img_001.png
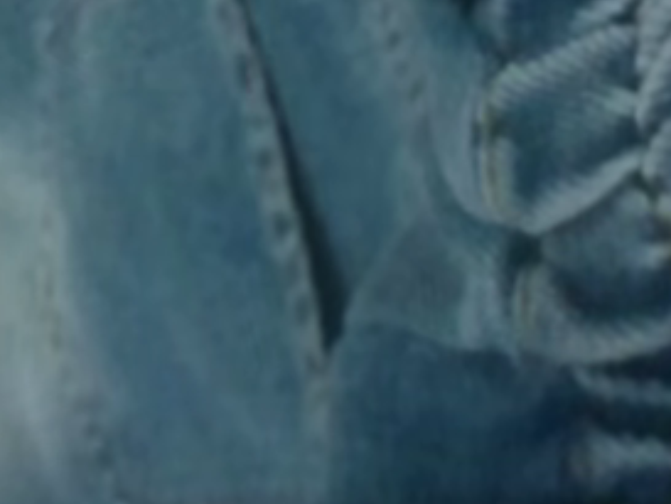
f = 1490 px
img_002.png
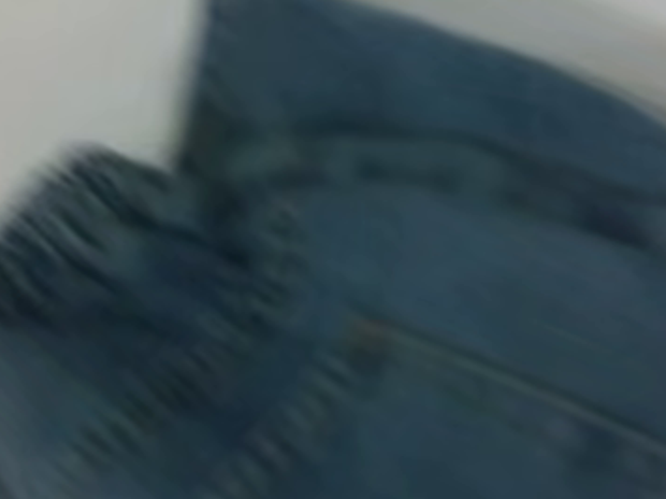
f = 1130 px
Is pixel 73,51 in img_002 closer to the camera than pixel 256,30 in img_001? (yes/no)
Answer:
No.
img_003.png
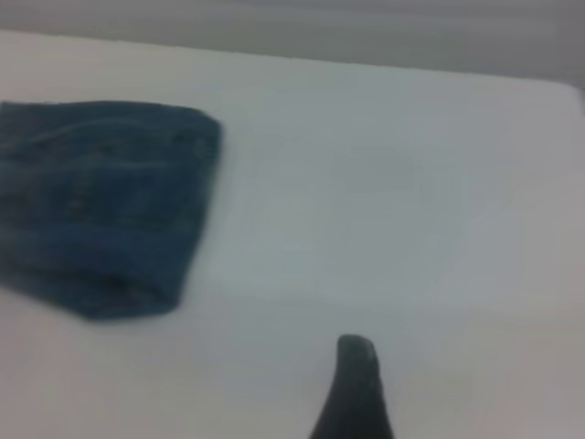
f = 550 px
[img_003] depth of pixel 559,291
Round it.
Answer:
20 inches.
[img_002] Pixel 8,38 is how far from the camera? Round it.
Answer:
22 inches.
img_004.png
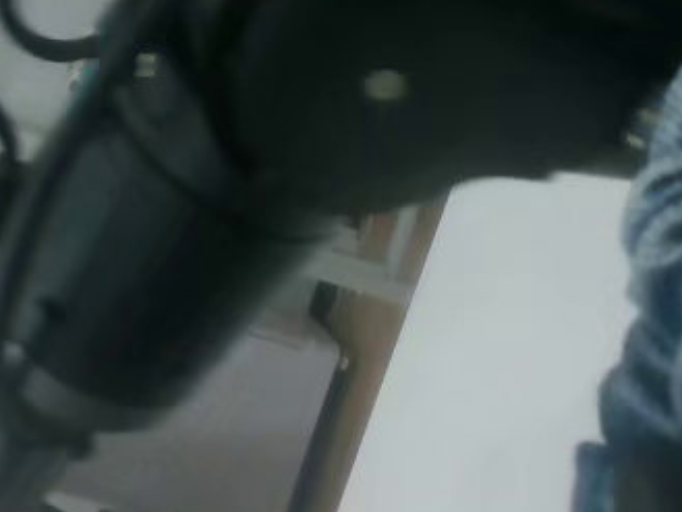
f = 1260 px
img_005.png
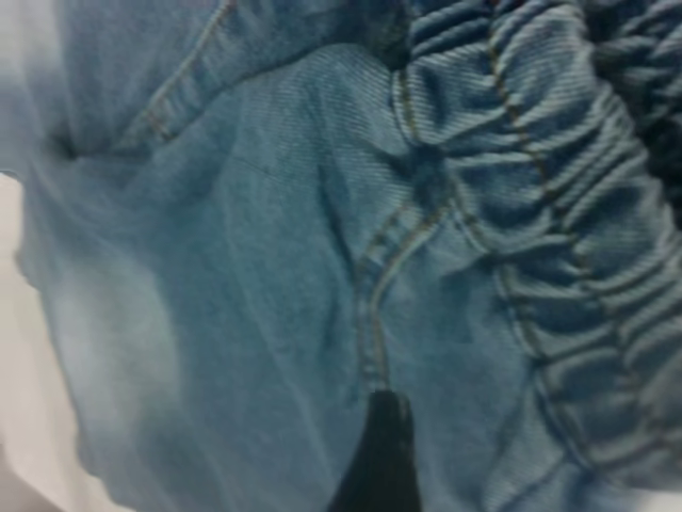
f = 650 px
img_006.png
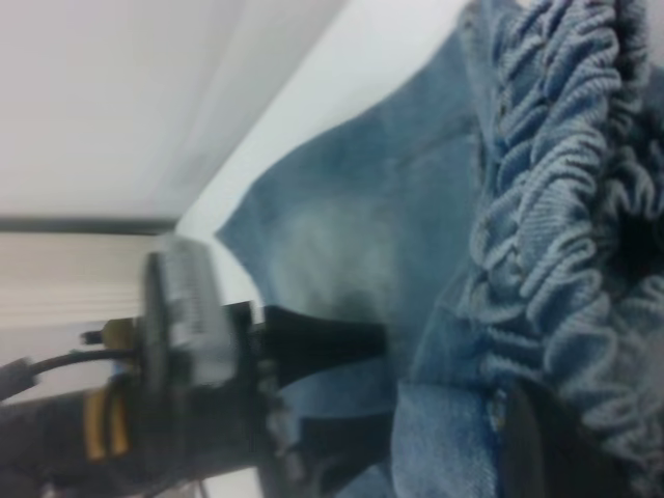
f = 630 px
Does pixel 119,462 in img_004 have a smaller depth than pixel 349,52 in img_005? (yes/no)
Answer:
No.
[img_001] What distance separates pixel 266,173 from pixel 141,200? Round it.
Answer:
2 inches.
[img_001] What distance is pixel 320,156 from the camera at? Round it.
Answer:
10 inches.
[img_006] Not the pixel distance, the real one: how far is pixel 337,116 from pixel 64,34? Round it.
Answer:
10 inches.
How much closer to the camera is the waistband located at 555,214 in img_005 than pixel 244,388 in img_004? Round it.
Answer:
122 inches.
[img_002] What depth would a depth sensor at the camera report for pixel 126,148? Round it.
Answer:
19 inches.
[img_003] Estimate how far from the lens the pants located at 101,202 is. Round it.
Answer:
21 inches.
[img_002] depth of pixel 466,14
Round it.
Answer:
15 inches.
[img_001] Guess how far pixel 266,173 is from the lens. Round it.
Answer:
10 inches.
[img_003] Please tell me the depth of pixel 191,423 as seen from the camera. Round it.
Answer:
17 inches.
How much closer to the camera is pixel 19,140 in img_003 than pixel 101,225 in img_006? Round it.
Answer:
19 inches.
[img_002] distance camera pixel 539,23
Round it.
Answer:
14 inches.
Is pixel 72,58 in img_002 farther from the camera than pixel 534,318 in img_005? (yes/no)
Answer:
Yes.
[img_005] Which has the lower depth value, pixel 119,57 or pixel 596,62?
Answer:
Pixel 596,62.
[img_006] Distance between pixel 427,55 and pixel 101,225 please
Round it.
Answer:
33 inches.
